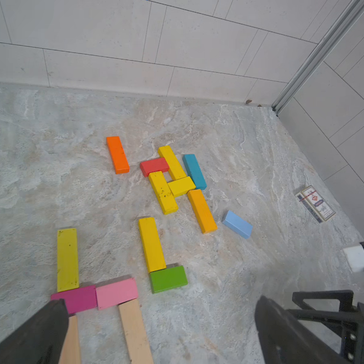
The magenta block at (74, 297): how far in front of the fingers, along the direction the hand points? Looks like 5.2 in.
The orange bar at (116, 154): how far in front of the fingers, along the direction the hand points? Looks like 14.0 in.
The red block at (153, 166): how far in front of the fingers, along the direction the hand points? Looks like 13.9 in.
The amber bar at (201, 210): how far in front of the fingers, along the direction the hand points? Looks like 11.5 in.
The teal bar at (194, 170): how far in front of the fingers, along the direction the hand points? Looks like 14.7 in.
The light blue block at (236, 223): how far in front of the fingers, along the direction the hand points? Looks like 11.3 in.
